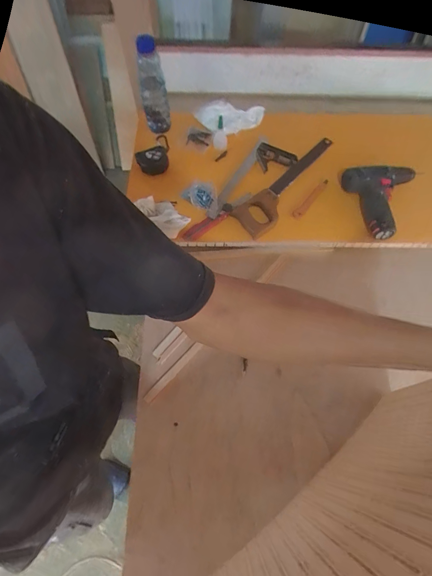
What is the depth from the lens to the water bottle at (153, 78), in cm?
79.2
